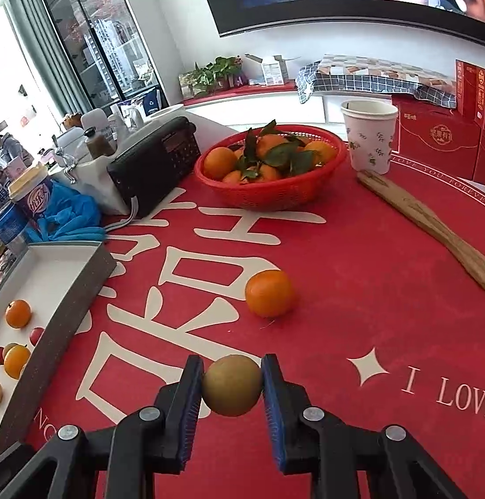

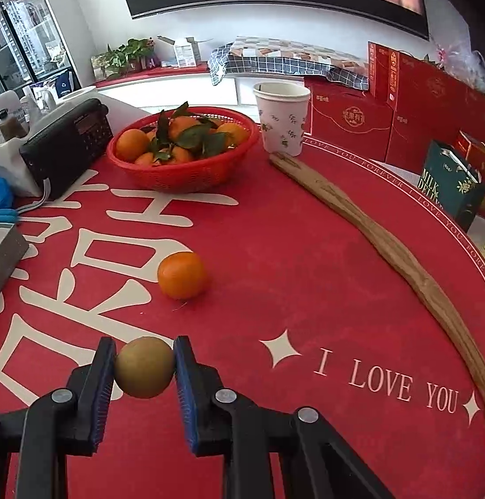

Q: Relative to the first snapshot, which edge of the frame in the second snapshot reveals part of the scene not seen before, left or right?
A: Right
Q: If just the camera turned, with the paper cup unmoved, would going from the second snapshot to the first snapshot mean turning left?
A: Yes
